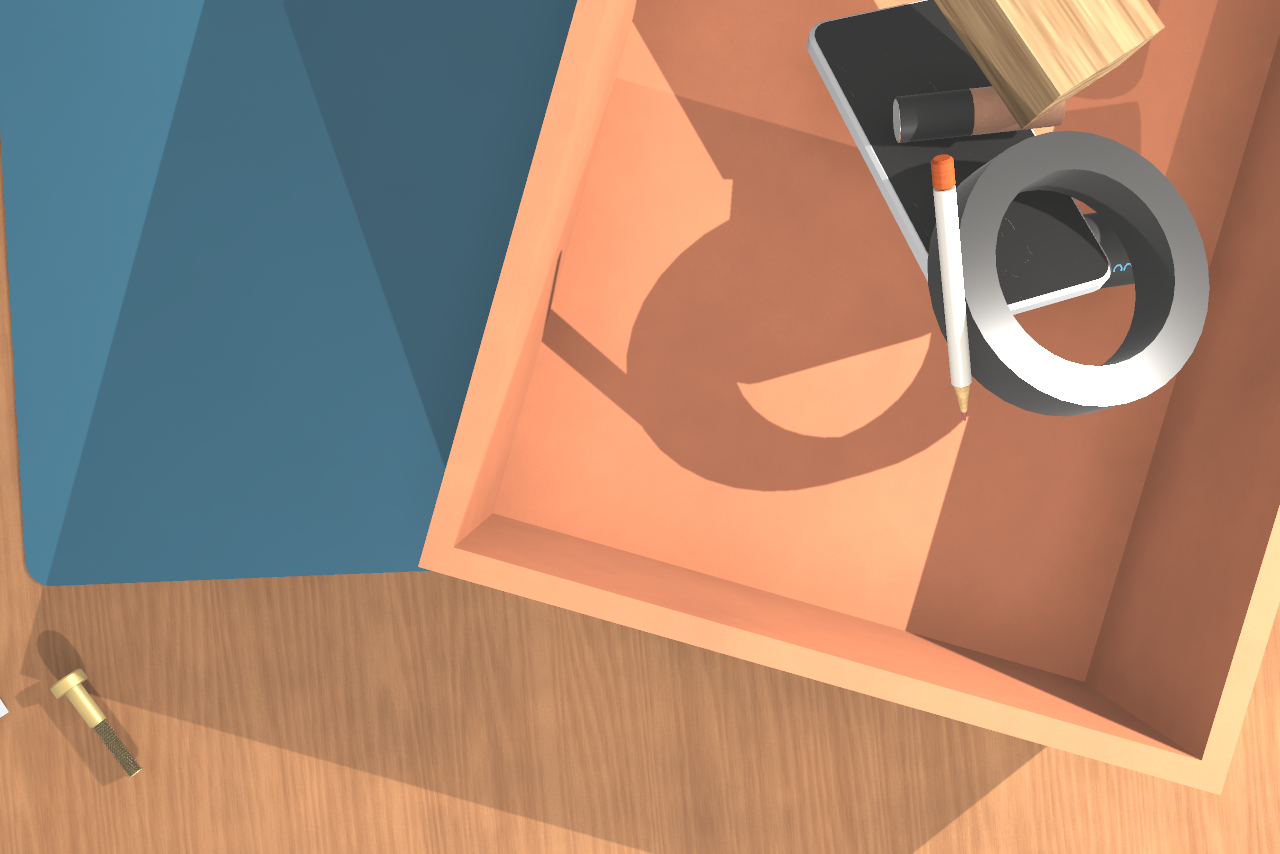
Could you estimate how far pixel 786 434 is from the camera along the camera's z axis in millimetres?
556

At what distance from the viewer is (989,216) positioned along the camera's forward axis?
17.87 inches

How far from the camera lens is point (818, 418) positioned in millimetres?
555

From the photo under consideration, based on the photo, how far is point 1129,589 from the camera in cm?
54.0

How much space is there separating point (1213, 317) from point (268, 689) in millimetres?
453

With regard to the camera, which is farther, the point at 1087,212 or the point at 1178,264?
the point at 1087,212

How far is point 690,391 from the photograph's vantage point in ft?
1.82

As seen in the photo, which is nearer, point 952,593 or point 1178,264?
point 1178,264

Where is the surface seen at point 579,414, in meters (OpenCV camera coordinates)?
(-0.027, -0.006, 0.555)

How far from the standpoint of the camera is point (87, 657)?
0.56m

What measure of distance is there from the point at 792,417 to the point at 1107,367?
145 millimetres

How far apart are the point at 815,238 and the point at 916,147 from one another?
2.61 inches

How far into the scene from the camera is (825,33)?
52.5 centimetres

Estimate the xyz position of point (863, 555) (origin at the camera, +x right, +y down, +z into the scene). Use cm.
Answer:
(10.1, 5.8, 55.7)

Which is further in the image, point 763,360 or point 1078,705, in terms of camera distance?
point 763,360

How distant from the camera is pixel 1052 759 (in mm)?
565

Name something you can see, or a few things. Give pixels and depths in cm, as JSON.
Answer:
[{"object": "battery", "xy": [959, 115], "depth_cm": 48.8}]

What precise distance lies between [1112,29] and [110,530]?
469mm
